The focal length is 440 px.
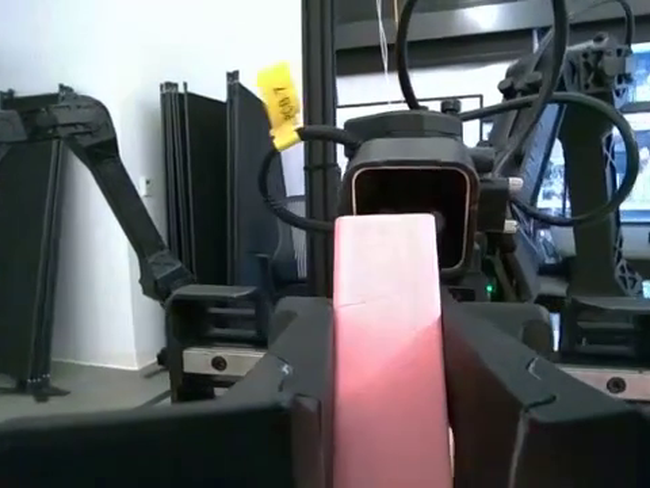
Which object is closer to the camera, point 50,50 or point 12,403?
point 12,403

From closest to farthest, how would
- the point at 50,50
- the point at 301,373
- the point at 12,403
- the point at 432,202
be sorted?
the point at 301,373
the point at 432,202
the point at 12,403
the point at 50,50

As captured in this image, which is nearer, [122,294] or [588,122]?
[588,122]

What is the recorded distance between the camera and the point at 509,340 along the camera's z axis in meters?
0.08

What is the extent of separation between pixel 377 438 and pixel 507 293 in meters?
0.21

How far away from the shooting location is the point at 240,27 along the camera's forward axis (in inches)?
115.95

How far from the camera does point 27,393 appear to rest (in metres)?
2.59

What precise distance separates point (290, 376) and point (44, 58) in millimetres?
3326

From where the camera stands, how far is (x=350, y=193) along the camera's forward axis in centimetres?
16.5

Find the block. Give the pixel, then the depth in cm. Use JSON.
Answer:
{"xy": [389, 340], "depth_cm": 9.3}

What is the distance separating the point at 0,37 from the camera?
2.81 meters

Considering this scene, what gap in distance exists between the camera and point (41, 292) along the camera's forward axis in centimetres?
269.3

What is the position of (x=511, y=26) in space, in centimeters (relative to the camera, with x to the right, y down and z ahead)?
(123.6, -144.1, 280.4)

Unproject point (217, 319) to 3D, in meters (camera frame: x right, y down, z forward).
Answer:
(-0.043, 0.030, 0.182)

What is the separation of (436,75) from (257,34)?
4.149 ft

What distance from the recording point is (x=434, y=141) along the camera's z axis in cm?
16.4

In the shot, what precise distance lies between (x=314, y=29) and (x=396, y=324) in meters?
0.52

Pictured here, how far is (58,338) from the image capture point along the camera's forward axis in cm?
307.9
